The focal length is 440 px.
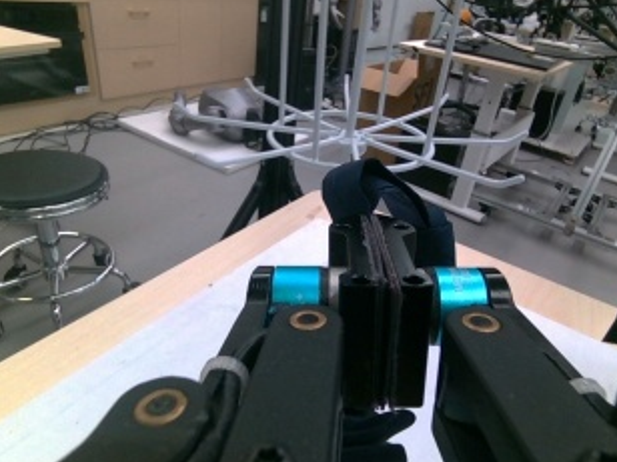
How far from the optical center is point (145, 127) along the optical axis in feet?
8.047

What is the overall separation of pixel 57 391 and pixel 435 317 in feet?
1.097

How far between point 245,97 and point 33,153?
53.96 inches

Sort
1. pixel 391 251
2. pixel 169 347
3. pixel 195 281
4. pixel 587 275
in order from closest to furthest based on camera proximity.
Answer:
pixel 391 251, pixel 169 347, pixel 195 281, pixel 587 275

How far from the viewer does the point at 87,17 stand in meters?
2.290

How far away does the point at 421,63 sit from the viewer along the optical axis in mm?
2077

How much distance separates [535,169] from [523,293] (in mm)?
2466

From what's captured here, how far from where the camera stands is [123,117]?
101.11 inches

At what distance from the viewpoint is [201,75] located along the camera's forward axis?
3.003 metres

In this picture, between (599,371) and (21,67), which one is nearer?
(599,371)

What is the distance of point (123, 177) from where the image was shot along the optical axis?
2.014m

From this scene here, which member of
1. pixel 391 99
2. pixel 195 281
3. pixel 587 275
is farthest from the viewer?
pixel 391 99

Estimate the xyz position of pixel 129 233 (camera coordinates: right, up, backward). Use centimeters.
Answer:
(-66.4, -0.8, -164.2)

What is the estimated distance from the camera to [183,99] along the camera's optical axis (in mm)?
2532

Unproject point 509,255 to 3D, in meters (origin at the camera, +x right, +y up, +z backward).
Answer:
(0.868, -0.104, -1.834)

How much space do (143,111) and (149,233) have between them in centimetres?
131.1

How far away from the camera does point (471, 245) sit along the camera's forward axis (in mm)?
1880

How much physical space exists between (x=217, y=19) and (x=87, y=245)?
2153 mm

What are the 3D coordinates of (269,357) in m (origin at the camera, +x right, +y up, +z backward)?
(-0.006, -0.018, -0.063)

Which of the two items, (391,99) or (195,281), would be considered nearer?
(195,281)

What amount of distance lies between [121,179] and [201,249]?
67.7 centimetres

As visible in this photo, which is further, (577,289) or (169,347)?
(577,289)

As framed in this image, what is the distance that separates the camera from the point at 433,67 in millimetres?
2122
